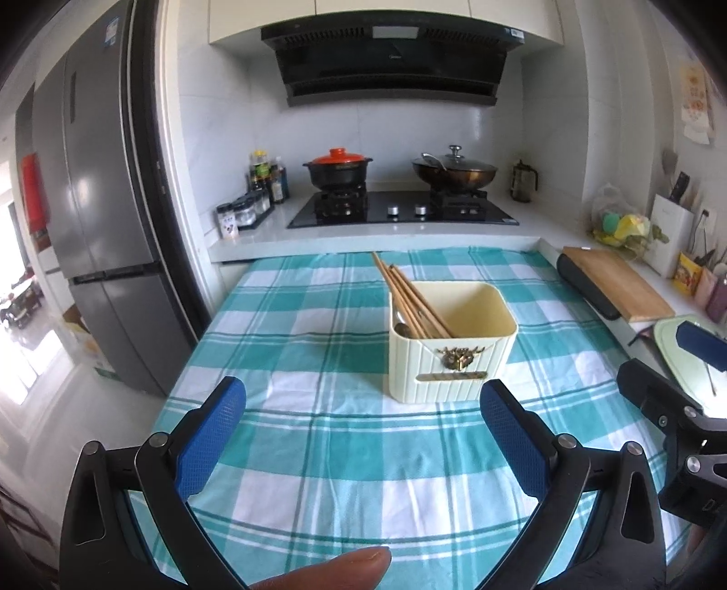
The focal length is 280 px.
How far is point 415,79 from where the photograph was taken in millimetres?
846

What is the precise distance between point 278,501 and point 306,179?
4.080 feet

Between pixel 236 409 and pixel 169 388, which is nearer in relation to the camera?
pixel 236 409

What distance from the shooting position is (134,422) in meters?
1.057

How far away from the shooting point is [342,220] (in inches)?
33.80

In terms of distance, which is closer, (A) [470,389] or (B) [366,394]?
(A) [470,389]

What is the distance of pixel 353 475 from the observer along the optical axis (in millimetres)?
290

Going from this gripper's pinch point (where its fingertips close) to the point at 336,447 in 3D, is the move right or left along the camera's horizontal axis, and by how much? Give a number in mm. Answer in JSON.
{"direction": "left", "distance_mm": 31}

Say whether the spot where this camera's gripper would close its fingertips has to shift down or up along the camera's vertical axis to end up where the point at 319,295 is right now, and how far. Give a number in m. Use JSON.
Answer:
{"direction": "up", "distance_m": 0.046}

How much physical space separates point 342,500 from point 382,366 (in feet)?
0.728

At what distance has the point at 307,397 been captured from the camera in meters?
0.395

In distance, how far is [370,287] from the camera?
0.629 metres

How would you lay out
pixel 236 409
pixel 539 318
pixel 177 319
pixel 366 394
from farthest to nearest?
pixel 177 319 > pixel 539 318 > pixel 366 394 > pixel 236 409

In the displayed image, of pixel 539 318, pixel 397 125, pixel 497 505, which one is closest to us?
pixel 497 505

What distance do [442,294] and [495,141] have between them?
1.090 m

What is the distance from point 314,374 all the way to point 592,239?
96.4 centimetres

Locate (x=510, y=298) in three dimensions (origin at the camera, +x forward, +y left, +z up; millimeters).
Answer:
(562, -331, 5)

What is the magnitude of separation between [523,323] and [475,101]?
0.984m

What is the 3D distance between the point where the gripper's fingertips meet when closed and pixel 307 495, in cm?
24.7

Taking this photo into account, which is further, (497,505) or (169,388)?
(169,388)

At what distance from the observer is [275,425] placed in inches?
13.91

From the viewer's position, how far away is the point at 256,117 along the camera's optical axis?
1020 millimetres

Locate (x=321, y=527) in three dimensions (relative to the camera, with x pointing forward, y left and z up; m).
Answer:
(0.234, 0.045, -0.251)

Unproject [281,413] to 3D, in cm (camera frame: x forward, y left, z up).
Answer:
(37.0, 11.4, -16.3)

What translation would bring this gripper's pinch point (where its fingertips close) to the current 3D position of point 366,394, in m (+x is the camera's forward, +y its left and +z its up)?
(0.264, -0.008, -0.102)

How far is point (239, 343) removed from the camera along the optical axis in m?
0.500

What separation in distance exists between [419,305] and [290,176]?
107.1cm
